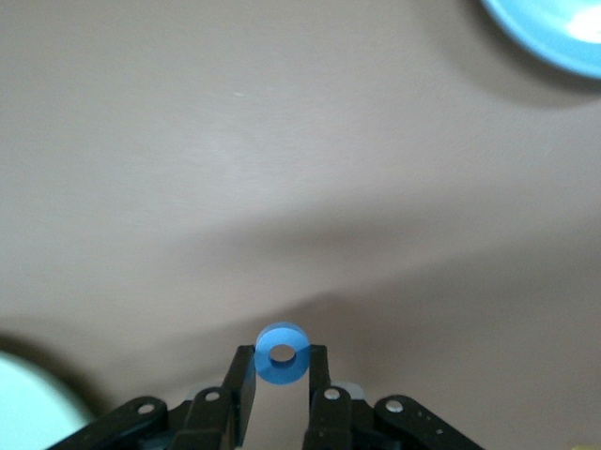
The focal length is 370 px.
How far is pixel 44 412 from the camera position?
0.227 meters

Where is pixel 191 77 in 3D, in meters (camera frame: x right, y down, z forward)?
(-0.067, -0.091, 0.217)

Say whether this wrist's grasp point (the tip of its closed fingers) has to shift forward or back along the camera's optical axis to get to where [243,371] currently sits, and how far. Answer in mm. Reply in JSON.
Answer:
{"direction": "back", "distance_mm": 28}

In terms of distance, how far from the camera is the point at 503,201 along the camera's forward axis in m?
0.230

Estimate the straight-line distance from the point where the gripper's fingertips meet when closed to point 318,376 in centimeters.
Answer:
3.7

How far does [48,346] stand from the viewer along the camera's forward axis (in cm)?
23.0

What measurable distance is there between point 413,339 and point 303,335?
0.364ft

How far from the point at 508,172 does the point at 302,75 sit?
0.142m

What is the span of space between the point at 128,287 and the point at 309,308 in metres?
0.115

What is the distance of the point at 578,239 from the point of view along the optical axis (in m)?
0.234

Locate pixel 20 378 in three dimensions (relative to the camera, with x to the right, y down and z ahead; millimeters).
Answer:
(-173, 91, 221)

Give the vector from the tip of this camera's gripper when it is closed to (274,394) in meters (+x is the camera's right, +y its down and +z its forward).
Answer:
(-0.009, 0.047, 0.074)

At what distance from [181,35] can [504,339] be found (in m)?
0.281

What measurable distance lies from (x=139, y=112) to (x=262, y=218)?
0.098 metres

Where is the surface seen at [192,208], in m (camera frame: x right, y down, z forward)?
(-0.069, -0.013, 0.225)

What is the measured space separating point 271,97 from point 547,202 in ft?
0.611

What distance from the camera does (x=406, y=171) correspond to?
0.743 feet

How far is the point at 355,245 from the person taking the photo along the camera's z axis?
0.755 ft

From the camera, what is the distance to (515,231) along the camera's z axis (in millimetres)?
232

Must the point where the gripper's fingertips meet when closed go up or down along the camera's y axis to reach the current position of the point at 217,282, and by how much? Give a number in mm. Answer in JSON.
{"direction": "up", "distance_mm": 28}

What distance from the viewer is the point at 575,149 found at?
0.748 feet

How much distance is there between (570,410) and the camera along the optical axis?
24.6cm
